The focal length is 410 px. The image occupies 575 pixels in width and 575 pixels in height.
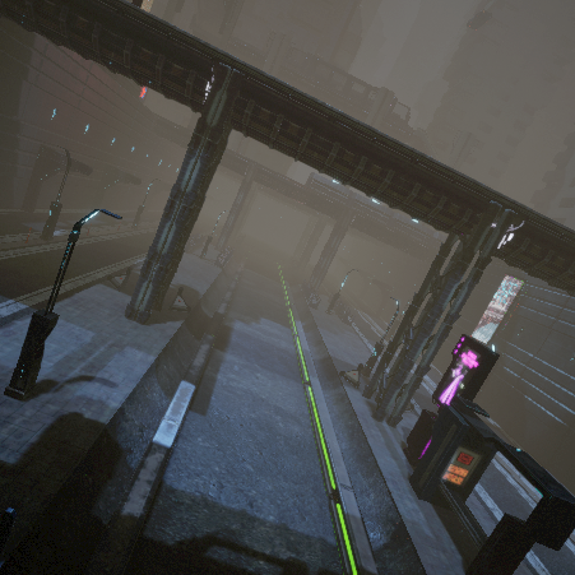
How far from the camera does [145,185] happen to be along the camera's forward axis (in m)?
56.4

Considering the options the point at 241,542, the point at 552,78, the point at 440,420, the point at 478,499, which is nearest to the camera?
the point at 241,542

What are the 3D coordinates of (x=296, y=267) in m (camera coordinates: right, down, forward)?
(1.52, -3.47, 73.92)

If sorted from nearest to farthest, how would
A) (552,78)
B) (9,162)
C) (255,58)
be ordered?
1. (9,162)
2. (255,58)
3. (552,78)

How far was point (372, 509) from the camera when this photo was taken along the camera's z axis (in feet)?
47.3

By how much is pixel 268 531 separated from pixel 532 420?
24.9 meters

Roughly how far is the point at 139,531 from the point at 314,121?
52.3 feet

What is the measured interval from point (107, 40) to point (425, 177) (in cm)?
1430

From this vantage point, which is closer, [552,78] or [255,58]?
[255,58]

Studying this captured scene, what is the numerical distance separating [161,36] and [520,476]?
92.0 feet

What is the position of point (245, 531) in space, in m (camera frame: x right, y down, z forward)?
(-1.22, 7.01, 11.31)

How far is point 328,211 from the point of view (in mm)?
53437

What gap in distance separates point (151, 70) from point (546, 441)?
31531 millimetres

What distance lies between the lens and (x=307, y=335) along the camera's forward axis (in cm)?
3526

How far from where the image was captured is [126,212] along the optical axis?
5097 cm

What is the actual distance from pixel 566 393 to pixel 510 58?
232ft

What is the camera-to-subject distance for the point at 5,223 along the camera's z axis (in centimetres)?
2501

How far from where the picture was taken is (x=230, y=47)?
61.5 meters

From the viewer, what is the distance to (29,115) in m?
27.1

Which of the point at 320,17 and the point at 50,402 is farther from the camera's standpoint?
the point at 320,17

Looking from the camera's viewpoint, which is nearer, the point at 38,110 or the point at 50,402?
the point at 50,402

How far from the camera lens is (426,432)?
17620mm

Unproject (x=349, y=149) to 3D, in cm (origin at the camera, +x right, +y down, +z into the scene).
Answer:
(274, -602, 1846)
